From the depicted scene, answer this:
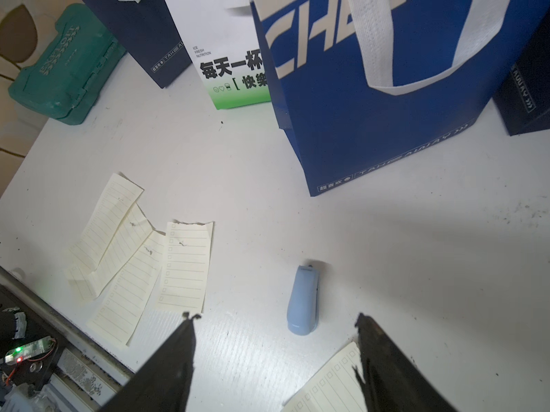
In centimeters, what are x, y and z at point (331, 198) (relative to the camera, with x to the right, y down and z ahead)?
(6.9, -0.8, 28.1)

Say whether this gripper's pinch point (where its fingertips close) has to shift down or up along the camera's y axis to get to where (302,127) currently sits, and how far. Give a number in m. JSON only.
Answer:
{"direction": "up", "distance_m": 0.108}

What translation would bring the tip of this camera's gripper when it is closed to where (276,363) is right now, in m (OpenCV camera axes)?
(0.002, 0.106, 0.151)

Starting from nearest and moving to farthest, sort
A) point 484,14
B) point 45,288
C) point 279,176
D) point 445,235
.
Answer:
point 484,14
point 445,235
point 279,176
point 45,288

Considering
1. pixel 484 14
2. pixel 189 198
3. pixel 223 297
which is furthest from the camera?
pixel 189 198

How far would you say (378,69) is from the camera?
166 mm

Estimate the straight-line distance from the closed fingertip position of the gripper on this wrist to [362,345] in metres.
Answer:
0.04

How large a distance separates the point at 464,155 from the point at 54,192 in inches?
25.33

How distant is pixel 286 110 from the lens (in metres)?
0.18

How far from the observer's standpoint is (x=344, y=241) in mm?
263

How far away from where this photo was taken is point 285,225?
0.29 m

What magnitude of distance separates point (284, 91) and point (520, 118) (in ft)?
0.82

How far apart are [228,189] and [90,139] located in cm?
33.2

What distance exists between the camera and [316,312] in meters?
0.25

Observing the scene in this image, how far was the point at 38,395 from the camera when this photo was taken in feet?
1.00

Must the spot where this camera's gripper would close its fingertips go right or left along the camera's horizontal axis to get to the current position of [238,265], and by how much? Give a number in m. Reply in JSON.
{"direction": "left", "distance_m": 0.045}

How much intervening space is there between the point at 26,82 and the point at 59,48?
0.304ft

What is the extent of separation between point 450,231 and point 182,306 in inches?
12.43

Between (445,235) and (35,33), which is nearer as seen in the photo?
(445,235)

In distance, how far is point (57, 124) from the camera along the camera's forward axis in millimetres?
489

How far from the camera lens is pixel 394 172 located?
0.888 ft

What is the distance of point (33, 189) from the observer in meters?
0.45

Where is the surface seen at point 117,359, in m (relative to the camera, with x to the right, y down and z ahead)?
(-0.206, 0.186, 0.302)

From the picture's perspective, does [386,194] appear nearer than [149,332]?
Yes

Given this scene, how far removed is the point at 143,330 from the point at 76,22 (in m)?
0.60

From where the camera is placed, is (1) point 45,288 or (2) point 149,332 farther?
(1) point 45,288

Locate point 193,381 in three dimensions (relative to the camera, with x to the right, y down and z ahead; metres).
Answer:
(-0.092, 0.185, 0.264)
